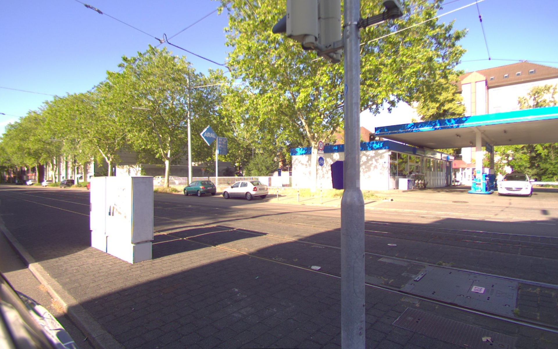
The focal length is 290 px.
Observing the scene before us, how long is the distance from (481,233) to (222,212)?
28.0 feet

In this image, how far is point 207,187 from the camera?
25.7 metres

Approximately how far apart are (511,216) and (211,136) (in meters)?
25.8

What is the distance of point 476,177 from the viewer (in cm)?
4689

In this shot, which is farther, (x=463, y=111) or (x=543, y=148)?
(x=463, y=111)

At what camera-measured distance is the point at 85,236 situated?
7056 millimetres

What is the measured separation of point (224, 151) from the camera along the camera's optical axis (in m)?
32.3

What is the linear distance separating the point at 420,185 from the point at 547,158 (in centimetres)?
2940

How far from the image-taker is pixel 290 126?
25.5 metres

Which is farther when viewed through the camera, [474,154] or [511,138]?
[474,154]

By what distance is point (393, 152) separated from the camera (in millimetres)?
23674

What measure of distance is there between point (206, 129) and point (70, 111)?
68.0ft

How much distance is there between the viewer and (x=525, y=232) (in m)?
7.03

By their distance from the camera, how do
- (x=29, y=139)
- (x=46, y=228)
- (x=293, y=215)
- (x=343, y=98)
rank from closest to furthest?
(x=343, y=98) < (x=46, y=228) < (x=293, y=215) < (x=29, y=139)

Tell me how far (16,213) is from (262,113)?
44.9 feet

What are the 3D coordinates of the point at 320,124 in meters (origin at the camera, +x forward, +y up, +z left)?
(20.21, 3.33, -3.18)

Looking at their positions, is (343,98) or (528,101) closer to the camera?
(343,98)

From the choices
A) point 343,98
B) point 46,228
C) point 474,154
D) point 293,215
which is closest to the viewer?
point 343,98

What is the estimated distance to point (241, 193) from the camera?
21863 millimetres

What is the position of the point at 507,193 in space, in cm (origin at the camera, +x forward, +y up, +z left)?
(1873, -127, -1506)

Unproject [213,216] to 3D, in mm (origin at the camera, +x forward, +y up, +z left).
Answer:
(10610, -1527, 2227)

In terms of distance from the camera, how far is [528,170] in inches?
1668

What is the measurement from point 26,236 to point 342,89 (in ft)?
29.1
